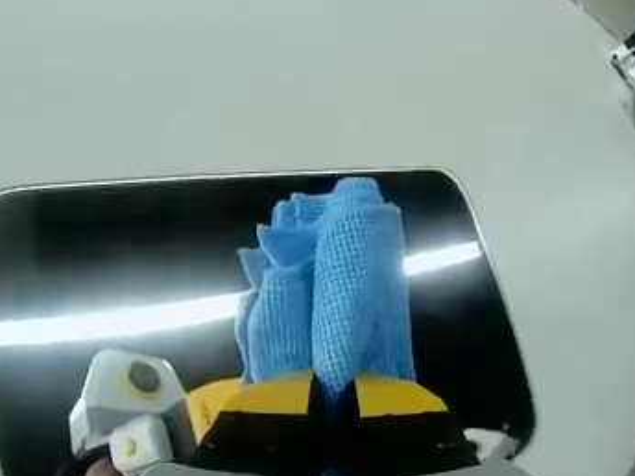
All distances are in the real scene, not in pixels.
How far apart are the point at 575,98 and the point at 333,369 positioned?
48.4cm

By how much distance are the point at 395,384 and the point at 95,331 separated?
0.308ft

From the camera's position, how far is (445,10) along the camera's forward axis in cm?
32.0

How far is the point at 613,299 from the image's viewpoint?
266mm

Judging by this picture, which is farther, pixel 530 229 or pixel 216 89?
pixel 530 229

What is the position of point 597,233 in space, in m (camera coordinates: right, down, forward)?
(0.253, -0.001, 0.289)

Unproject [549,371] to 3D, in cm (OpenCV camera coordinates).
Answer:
(14.1, 8.4, 20.0)

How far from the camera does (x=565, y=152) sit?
31.6 centimetres

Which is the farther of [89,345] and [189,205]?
[189,205]

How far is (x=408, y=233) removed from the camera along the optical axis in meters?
0.18

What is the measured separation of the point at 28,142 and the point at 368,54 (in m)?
0.20

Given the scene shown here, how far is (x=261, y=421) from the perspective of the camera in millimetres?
86

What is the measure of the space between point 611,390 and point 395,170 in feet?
0.81

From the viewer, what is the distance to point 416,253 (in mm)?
180

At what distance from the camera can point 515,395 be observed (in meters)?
0.18

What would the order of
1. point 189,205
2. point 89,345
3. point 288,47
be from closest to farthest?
point 89,345 < point 189,205 < point 288,47

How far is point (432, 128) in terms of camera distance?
228 millimetres

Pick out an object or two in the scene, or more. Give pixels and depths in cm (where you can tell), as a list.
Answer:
- blue cloth (327,286): 12.7 cm
- dark mirror (71,261)
